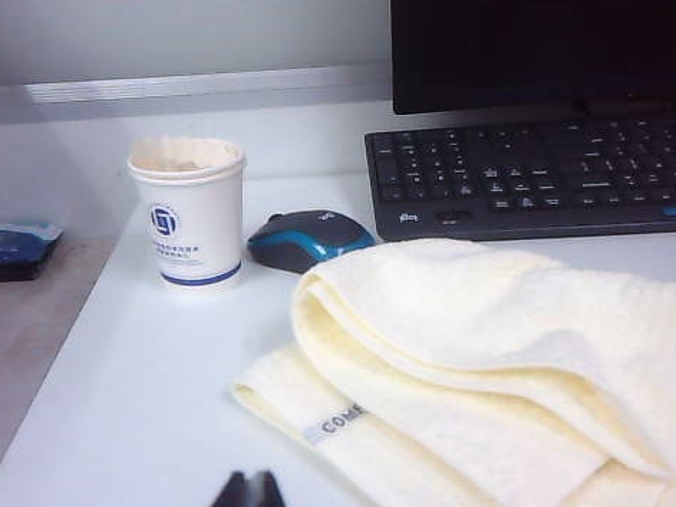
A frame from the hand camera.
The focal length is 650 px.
Hey, how wide's the paper cup at [190, 211] in centimetres? No need to be exact.
6 cm
Which of the paper cup at [190, 211] or the tabletop at [119, 424] is the shorter distance from the camera?
the tabletop
Between the black keyboard at [574, 171] and the blue mouse at [307, 239], which is nearer the lens?
the blue mouse
Camera-to-cloth at [521, 397] range in centimetres? No need to be exact.
29 cm
Along whichever side is longest, how long is the paper cup at [190, 211] in centimetres? No need to be exact.
10 cm
